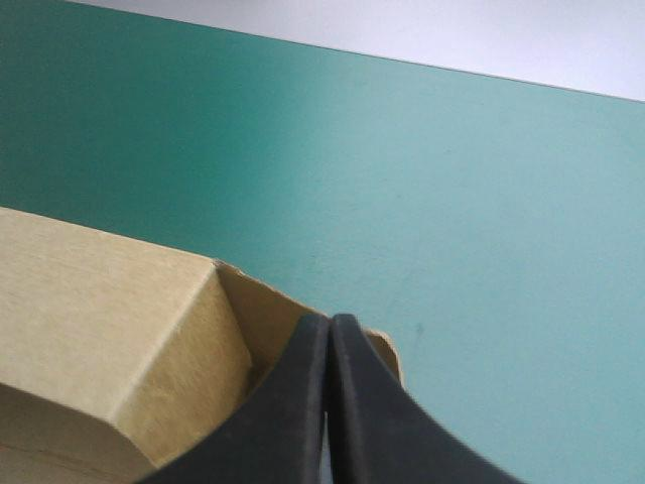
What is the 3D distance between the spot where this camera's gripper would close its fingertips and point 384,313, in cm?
35.0

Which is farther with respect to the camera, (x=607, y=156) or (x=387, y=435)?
(x=607, y=156)

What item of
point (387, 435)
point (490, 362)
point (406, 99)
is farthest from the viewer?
point (406, 99)

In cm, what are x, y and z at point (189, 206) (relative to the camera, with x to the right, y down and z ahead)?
(-13.9, -1.3, 52.5)

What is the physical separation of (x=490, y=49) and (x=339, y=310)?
1.352ft

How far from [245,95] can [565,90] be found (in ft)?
1.294

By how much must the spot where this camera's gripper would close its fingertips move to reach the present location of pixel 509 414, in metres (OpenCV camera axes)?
(0.154, 0.130, 0.293)

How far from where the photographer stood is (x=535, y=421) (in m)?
0.412

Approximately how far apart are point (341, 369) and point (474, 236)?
1.447 feet

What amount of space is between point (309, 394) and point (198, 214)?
0.456m

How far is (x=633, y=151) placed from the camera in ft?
1.860

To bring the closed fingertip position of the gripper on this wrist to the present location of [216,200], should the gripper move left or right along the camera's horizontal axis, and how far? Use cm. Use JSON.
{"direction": "left", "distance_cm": 11.4}

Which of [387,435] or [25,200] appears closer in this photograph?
[387,435]

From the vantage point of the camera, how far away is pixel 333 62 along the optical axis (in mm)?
645

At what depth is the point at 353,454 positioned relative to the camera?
67 mm

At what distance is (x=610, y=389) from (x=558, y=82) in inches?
14.72

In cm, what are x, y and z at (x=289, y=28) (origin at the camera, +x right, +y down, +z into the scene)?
(-4.3, -25.6, 67.4)

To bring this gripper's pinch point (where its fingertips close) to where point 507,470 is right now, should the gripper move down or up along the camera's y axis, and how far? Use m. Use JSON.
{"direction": "down", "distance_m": 0.165}

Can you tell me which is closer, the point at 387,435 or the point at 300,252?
the point at 387,435

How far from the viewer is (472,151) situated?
56.6cm

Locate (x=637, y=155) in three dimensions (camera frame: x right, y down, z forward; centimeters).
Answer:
(35.5, -7.0, 56.4)

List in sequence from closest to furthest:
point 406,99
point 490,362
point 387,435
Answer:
point 387,435 → point 490,362 → point 406,99

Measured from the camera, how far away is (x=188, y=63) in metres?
0.643

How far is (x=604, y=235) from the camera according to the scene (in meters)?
0.508

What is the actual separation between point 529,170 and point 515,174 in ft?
0.058

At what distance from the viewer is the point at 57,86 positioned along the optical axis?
619 millimetres

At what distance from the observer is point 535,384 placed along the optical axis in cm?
42.8
